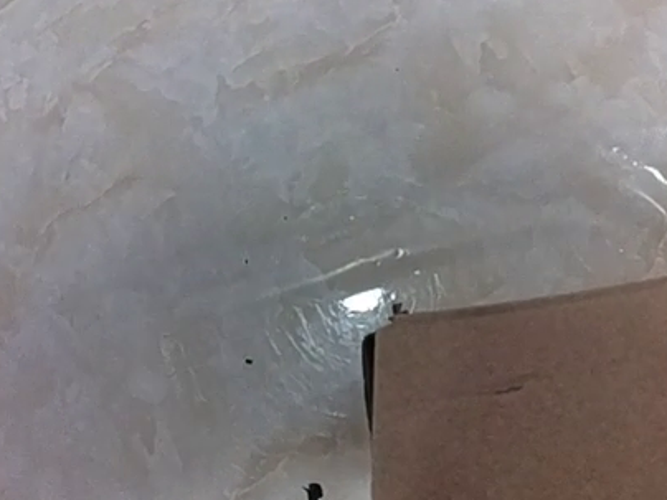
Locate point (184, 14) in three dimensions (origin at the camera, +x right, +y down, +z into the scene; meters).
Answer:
(-0.071, -0.108, 0.250)

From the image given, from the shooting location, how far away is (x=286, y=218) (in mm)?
221

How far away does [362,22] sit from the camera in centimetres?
23.1

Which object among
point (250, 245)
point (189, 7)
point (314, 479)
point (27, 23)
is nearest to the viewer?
point (314, 479)

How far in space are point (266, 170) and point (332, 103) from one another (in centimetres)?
3.7

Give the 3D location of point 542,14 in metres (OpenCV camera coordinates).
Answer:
(0.084, -0.098, 0.216)

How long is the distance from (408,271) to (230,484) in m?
0.104

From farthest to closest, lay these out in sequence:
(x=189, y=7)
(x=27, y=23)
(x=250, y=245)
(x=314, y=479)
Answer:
1. (x=27, y=23)
2. (x=189, y=7)
3. (x=250, y=245)
4. (x=314, y=479)

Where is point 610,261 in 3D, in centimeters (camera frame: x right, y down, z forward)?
(9.9, 0.4, 19.3)

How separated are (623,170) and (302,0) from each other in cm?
15.1

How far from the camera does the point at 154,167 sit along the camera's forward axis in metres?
0.237

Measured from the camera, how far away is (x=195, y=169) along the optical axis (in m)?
0.233

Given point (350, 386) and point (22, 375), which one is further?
point (22, 375)

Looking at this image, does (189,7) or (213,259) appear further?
(189,7)

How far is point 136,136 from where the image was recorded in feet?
0.794

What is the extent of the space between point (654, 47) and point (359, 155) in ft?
0.430

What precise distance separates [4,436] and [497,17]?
283 mm

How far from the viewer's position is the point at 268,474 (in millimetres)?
204

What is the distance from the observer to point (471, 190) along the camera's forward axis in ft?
0.684

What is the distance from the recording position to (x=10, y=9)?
10.98 inches

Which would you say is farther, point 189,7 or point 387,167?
point 189,7

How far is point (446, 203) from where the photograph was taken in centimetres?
21.0

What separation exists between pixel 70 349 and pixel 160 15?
0.510ft
